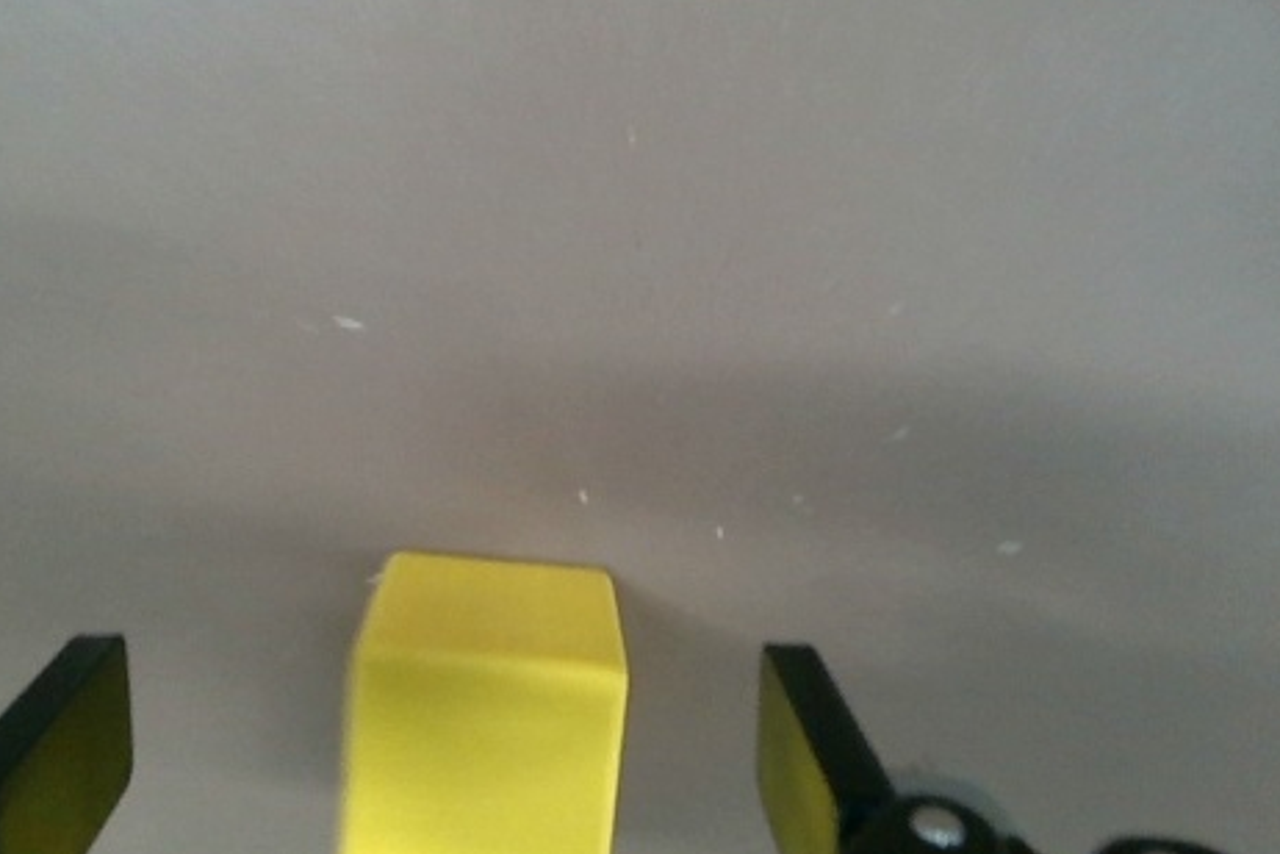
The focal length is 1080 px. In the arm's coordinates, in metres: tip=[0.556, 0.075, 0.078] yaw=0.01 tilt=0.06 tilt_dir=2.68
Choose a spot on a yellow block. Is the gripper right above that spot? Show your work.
Yellow block: pixel (491, 669)
Spot straight below the gripper: (491, 515)
Gap right in the picture ≈ 0.003 m
Gap up in the picture ≈ -0.015 m
Picture right, in the arm's axes = (cos(yaw), sin(yaw)) = (cos(0.01), sin(0.01)) = (1.000, 0.010)
Picture up, in the arm's axes = (-sin(yaw), cos(yaw)) = (-0.010, 1.000)
Move = gap right * picture right + gap up * picture up = 0.003 * (1.000, 0.010) + (-0.015) * (-0.010, 1.000) = (0.003, -0.015) m
New position = tip + move = (0.556, 0.075) + (0.003, -0.015) = (0.559, 0.060) m
Length of the move = sqrt(0.003^2 + (-0.015)^2) = 0.015 m
Lined up (within 0.02 m)? 0.015 < 0.02, so yes
